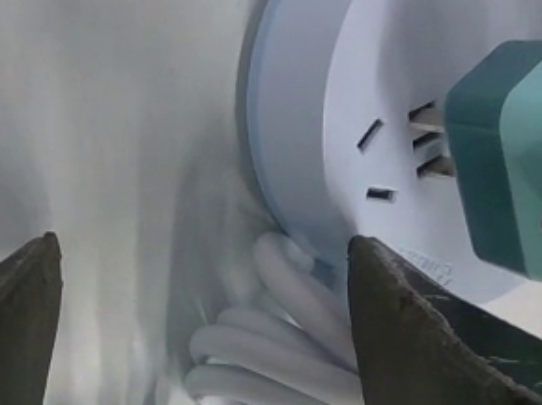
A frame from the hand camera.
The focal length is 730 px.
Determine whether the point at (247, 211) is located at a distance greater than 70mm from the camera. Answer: yes
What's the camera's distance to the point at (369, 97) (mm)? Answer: 146mm
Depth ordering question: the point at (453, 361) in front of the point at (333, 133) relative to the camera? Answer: yes
